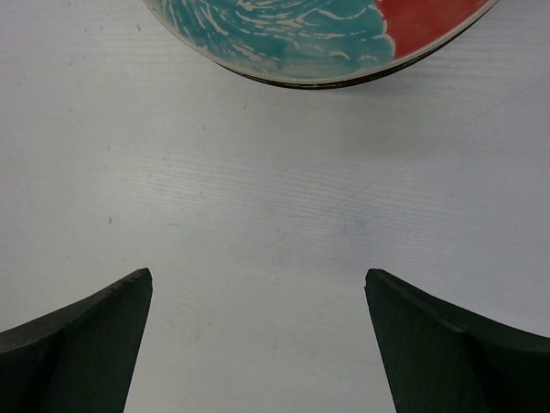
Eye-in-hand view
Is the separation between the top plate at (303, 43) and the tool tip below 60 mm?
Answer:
No
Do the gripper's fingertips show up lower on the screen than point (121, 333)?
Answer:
No
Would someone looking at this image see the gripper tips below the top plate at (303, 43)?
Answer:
Yes
